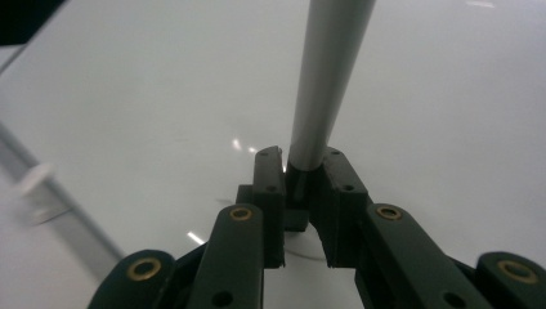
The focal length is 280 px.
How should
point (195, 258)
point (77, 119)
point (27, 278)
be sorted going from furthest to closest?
point (77, 119)
point (27, 278)
point (195, 258)

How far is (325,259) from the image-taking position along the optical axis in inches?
4.39

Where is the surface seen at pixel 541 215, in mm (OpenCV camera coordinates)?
(95, 22, 99)

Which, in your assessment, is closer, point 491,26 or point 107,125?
point 491,26

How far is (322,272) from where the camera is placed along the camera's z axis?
0.110 meters

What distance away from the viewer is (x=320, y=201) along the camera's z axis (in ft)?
0.288

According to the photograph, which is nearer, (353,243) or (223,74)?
(353,243)

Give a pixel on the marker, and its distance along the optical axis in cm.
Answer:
(329, 71), 6.0 cm

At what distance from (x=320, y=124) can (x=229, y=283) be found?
0.144 ft

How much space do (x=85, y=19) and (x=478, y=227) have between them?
27.9cm

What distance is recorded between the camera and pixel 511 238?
3.87 inches

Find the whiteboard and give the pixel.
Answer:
[160,83]

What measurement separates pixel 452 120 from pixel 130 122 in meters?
0.166

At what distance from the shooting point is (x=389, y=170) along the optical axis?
0.117 meters

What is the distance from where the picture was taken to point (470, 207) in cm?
10.5

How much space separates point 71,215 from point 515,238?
0.766 ft

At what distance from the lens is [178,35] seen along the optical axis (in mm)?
180

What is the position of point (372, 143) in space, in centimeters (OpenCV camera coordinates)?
(4.4, -0.5, 12.3)

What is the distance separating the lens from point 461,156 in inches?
4.40
